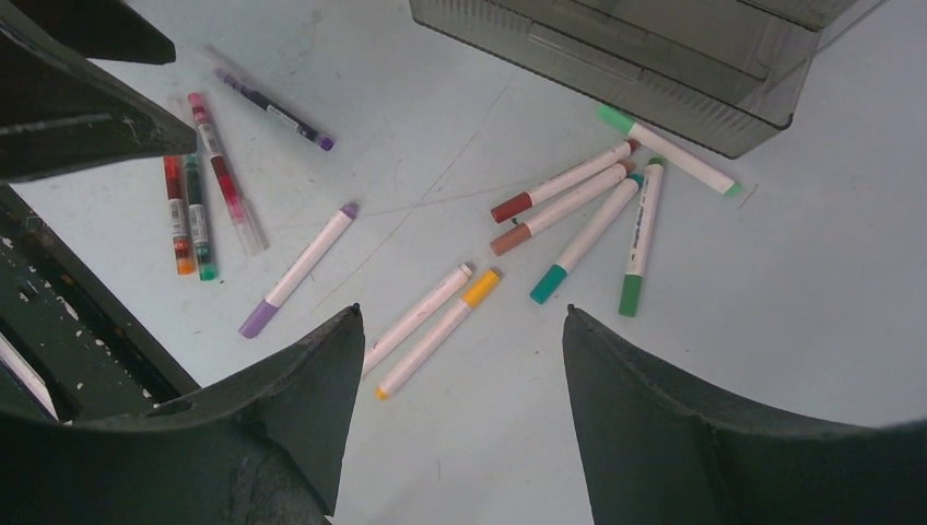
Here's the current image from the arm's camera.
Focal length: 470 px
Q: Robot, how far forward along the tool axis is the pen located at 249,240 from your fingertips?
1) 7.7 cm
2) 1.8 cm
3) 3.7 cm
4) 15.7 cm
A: 4
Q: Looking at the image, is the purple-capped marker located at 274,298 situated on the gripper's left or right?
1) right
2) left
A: 2
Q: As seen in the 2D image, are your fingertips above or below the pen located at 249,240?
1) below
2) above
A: 1
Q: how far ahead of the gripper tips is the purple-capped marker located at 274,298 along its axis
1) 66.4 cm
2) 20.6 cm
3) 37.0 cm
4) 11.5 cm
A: 4
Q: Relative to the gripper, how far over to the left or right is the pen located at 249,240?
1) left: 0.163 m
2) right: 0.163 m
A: 1
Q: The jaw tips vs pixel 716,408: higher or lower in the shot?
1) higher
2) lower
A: 1
